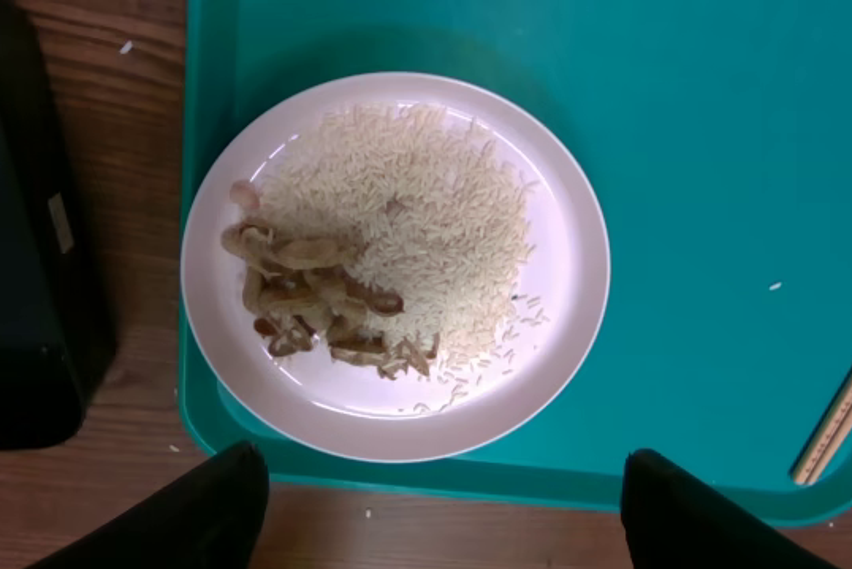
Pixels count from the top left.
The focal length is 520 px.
Query: Estimate the gripper-frame move that brings the fingertips to the teal tray at [749, 116].
Result: Right 5.4in, then up 1.6in, then forward 6.6in
Query: What is the separation between the fingertips and the white plate at [352, 412]?
Result: Approx. 7.0in
Query: Should the end effector go left or right so it's aligned with the rice at [393, 183]?
Result: Left
Query: State the up/down offset of the rice at [393, 183] from the gripper's pointing line in the gripper's frame.
Result: Up 0.7in
